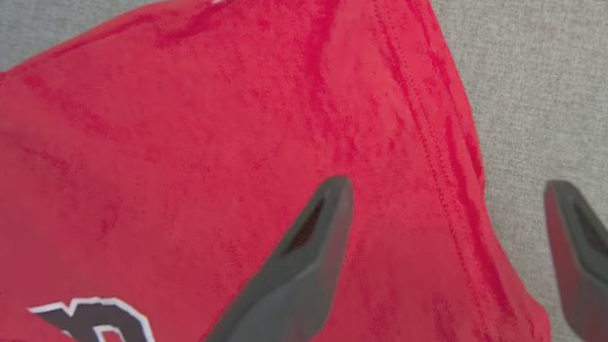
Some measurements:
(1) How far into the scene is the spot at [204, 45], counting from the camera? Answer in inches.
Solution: Around 9.2 inches.
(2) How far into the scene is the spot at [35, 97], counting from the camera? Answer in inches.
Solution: Around 10.0 inches.
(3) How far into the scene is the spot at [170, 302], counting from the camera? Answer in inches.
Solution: Around 8.5 inches.
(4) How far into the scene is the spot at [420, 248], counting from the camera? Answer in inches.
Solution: Around 7.8 inches.
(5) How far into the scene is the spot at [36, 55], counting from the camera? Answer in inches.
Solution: Around 10.2 inches.
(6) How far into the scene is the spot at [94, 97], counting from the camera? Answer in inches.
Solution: Around 9.7 inches.
